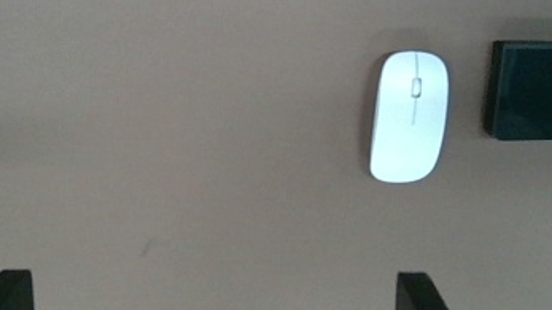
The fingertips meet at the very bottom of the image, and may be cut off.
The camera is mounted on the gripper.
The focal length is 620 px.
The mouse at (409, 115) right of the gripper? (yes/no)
Yes
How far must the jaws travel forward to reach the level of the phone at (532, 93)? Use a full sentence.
Projected onto the approach axis, the distance from the fingertips to the phone at (532, 93) comes to 14.0 inches.
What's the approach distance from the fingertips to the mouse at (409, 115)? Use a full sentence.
Depth-wise, along the approach, the mouse at (409, 115) lies in front of the fingers by 13.0 inches.
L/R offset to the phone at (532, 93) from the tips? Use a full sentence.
Measured left/right from the fingertips, the phone at (532, 93) sits 9.6 inches to the right.
